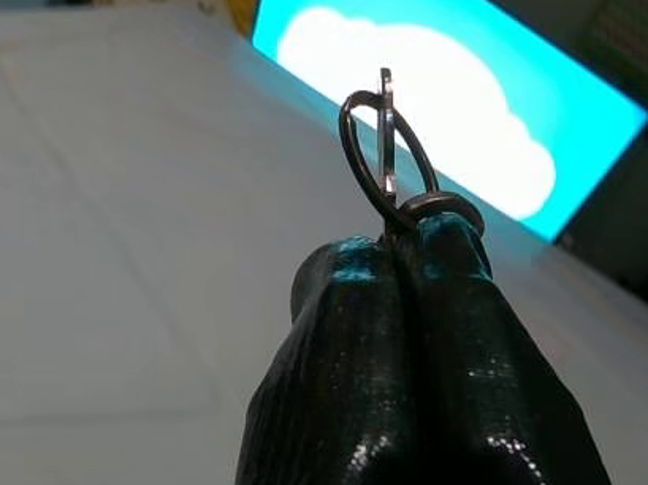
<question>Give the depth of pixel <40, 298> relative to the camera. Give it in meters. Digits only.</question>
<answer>0.19</answer>
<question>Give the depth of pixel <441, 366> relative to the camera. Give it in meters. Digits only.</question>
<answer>0.07</answer>
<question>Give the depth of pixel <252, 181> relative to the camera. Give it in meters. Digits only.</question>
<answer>0.37</answer>
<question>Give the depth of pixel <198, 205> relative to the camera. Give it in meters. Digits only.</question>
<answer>0.30</answer>
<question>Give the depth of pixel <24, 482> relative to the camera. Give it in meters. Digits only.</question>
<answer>0.14</answer>
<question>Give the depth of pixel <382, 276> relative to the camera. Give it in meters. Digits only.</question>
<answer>0.08</answer>
